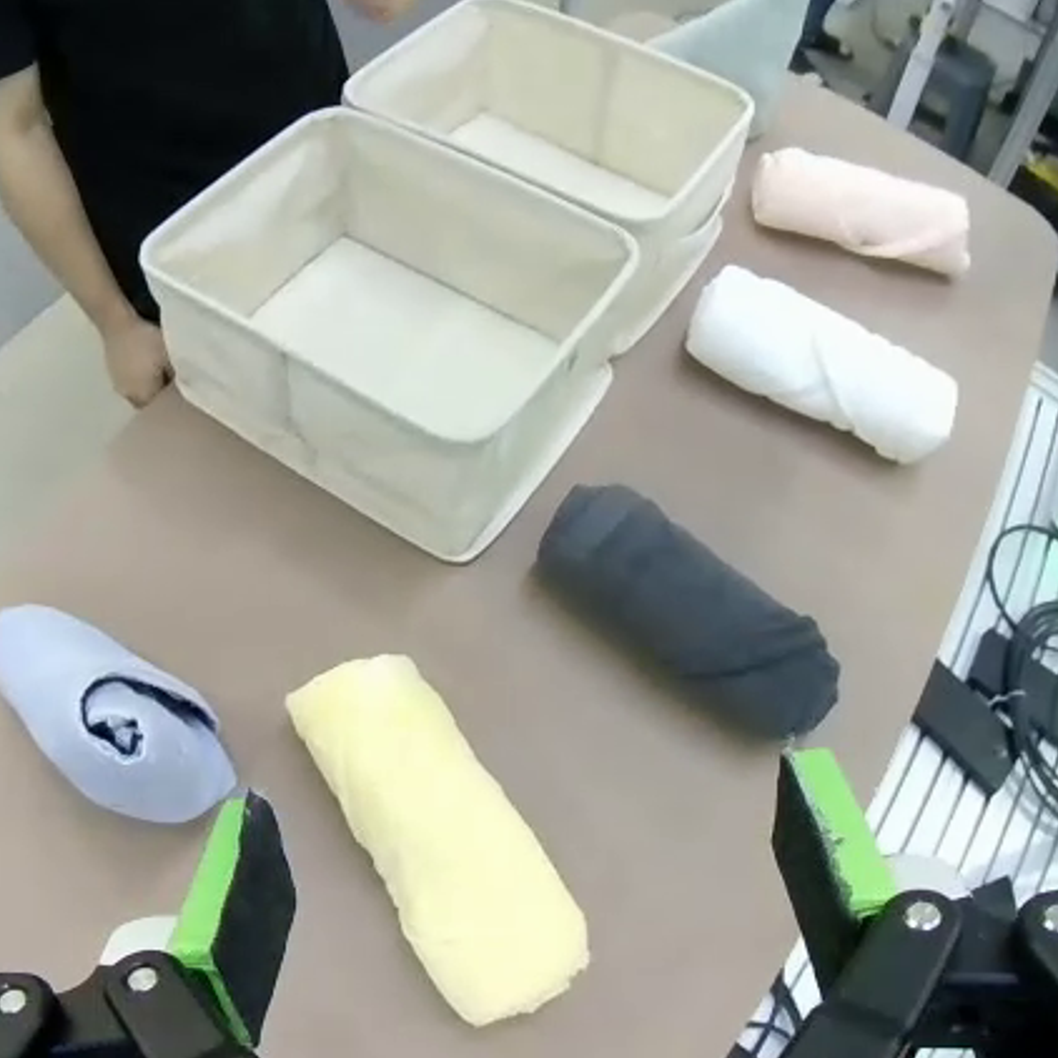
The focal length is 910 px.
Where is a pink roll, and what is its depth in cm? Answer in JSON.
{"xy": [866, 211], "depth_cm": 72.3}
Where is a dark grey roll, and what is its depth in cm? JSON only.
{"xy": [743, 658], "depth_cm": 51.7}
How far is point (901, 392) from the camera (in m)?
0.610
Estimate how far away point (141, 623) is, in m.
0.592
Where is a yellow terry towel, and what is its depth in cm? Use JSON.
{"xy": [492, 921], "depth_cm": 44.1}
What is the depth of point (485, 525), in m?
0.601
